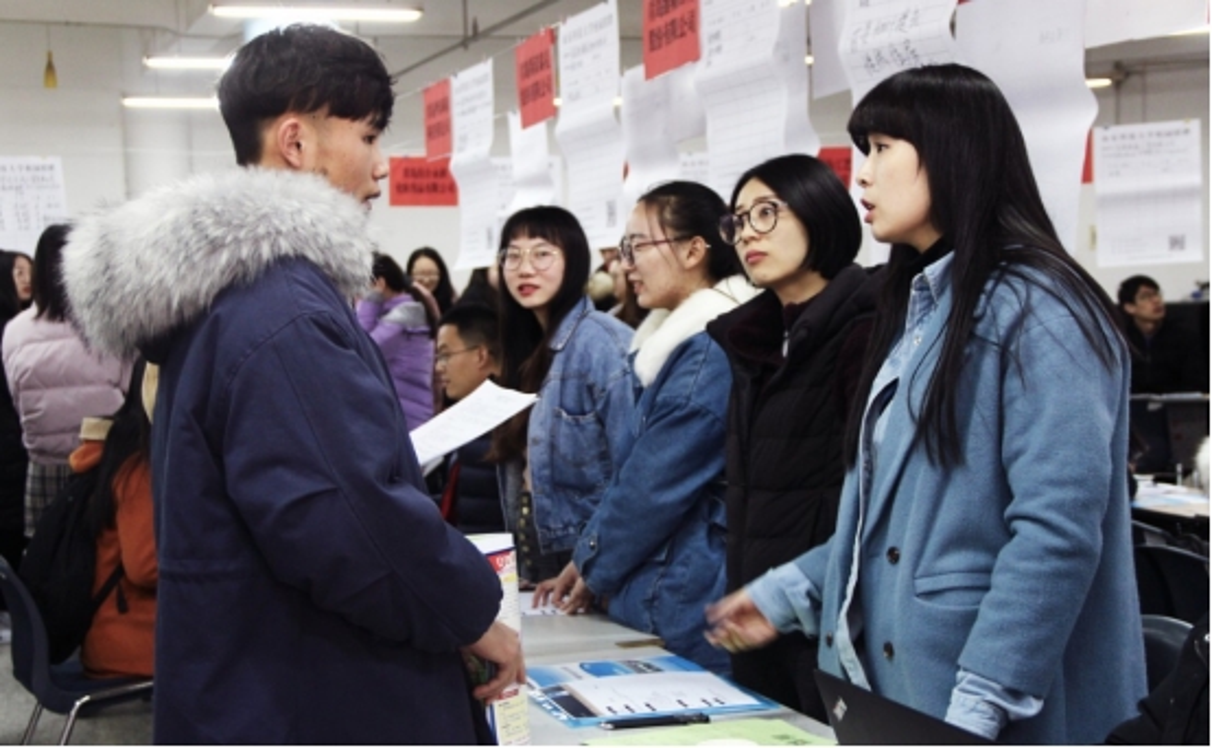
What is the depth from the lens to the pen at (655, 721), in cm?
180.6
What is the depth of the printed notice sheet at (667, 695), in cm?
196.0
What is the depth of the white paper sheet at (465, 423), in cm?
207.0
